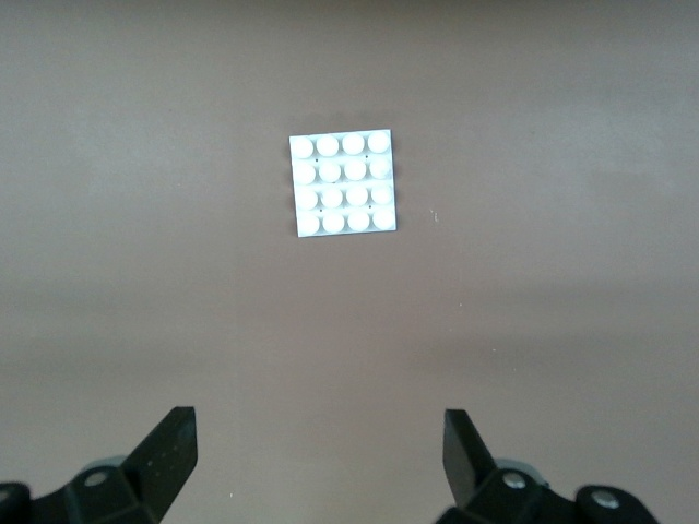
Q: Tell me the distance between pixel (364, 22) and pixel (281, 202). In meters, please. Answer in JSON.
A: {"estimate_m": 0.244}
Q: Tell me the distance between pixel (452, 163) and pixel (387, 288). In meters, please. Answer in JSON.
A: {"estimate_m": 0.183}
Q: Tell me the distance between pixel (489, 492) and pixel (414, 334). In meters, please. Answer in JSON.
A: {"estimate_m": 0.472}
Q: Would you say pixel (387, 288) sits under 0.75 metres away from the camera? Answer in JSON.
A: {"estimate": true}
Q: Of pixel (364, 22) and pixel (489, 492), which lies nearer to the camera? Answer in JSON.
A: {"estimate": "pixel (489, 492)"}
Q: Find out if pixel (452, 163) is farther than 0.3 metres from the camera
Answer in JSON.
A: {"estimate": true}
